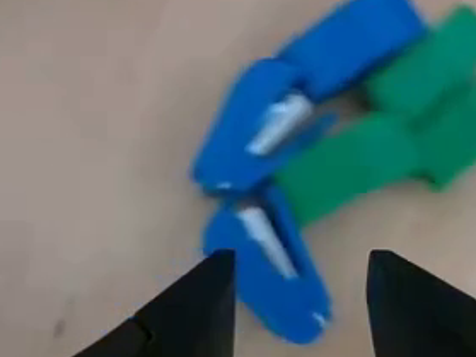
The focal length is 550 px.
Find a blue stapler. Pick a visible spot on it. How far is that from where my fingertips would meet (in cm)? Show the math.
Where the fingertips would meet: pixel (300, 275), depth ~ 11.0 cm
Blue stapler: pixel (253, 229), depth ~ 14.2 cm
Ahead = object depth - fingertip depth = 14.2 - 11.0 = 3.2 cm
Right of the fingertips ~ -0.9 cm
Down from the fingertips ~ -0.6 cm
Straight-line distance = sqrt(ahead**2 + right**2 + down**2) = sqrt(3.2**2 + (-0.9)**2 + (-0.6)**2) = 3.4 cm
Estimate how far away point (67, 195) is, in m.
0.151
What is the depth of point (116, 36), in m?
0.161
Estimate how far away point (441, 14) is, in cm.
17.5
